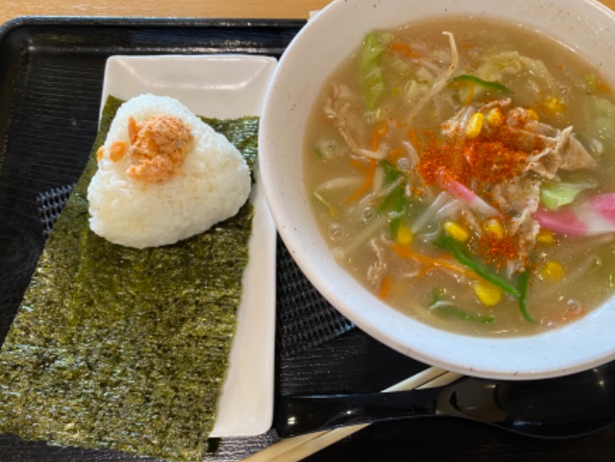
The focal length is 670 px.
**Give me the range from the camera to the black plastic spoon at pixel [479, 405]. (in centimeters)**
About 28.8 cm

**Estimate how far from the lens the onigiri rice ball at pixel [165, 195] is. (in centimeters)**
About 34.4 cm

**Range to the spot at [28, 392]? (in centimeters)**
About 31.4 cm

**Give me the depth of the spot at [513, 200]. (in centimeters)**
About 29.8 cm

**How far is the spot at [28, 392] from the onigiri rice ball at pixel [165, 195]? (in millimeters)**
About 112 mm

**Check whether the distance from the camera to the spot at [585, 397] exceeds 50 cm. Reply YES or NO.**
NO

